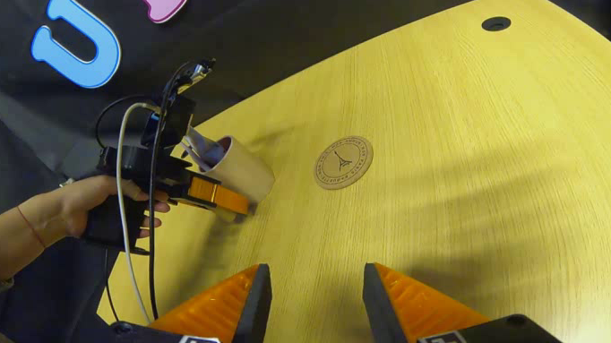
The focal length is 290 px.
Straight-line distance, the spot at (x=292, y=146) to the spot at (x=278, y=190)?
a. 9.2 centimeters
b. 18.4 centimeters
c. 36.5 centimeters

a

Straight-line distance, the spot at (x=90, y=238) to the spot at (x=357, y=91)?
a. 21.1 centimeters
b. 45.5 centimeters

b

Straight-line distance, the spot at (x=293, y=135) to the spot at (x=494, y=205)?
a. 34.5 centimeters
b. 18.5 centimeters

a

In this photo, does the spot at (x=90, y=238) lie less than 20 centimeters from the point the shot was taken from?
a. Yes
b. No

b

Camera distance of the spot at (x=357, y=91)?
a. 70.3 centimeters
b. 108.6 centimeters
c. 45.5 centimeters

c

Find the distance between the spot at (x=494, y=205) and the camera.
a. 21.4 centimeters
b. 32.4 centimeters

a

